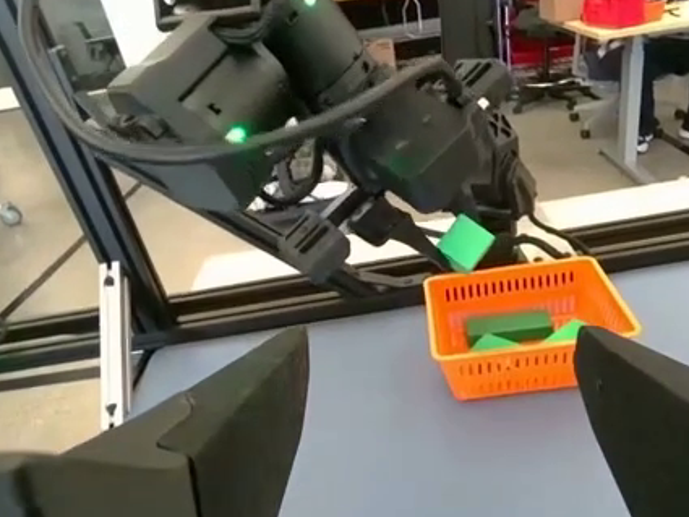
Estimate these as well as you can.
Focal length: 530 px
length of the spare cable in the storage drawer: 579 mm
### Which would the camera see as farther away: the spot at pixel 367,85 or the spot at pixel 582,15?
spot at pixel 582,15

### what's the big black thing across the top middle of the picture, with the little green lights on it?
a robot arm

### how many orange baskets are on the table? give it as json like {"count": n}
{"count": 1}

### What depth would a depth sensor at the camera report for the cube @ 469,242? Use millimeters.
356

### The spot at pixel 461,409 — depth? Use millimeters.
400

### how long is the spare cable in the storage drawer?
the spare cable is 579 mm long.

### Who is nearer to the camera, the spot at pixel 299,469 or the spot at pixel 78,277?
spot at pixel 299,469

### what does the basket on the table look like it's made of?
orange plastic

